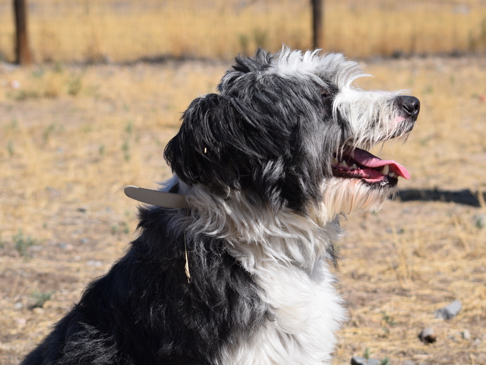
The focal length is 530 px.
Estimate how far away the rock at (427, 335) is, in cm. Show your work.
Opposite edges: (418, 336), (436, 336)
True size ≈ 10.4 cm
Apparent size = 436 - 418 = 18 px
Depth = focal length * true size / apparent size = 530 * 10.4 / 18 = 306.2 cm
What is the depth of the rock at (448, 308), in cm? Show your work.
Opposite edges: (435, 317), (461, 303)
True size ≈ 18.6 cm
Apparent size = sqrt((461 - 435)^2 + (317 - 303)^2) = 30 px
Depth = focal length * true size / apparent size = 530 * 18.6 / 30 = 328.6 cm
